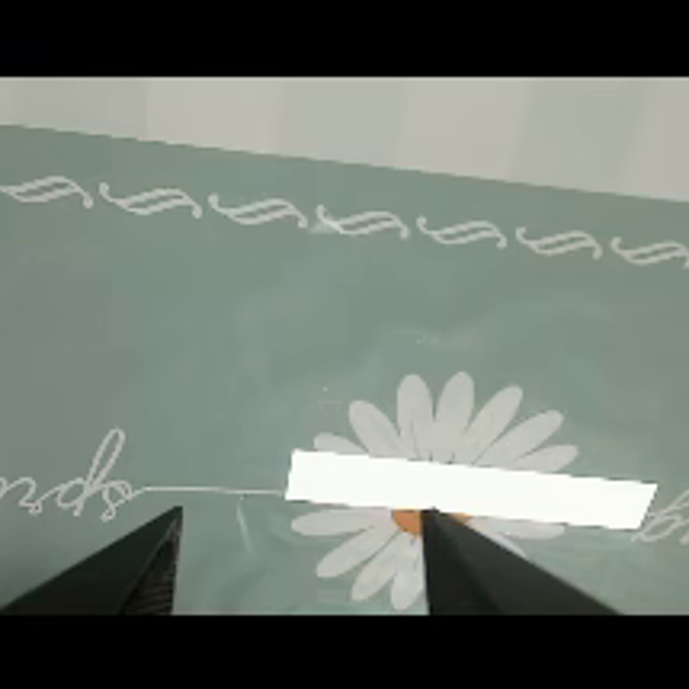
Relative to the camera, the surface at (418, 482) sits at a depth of 12.2 in.
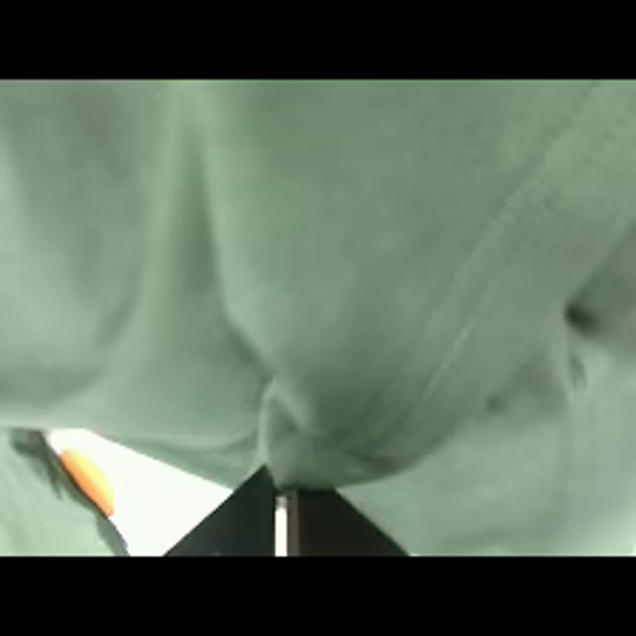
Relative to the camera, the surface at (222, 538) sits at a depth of 5.5 in.
